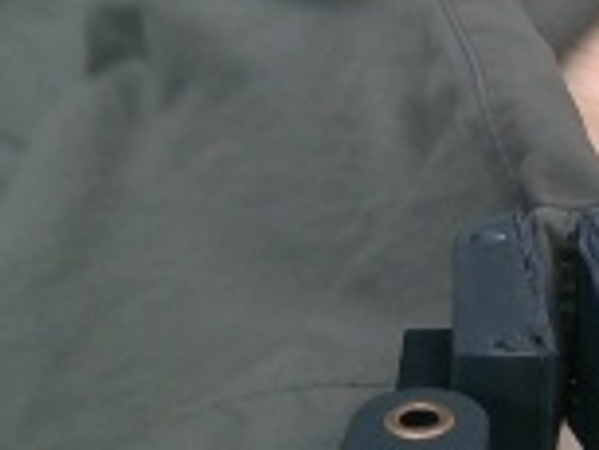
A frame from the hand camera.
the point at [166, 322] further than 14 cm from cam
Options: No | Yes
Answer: Yes
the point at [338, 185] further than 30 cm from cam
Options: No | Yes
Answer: No
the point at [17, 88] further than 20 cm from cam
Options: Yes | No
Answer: Yes
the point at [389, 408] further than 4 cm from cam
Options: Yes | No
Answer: Yes
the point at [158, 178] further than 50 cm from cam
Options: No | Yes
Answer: No
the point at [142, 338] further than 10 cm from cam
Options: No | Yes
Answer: Yes
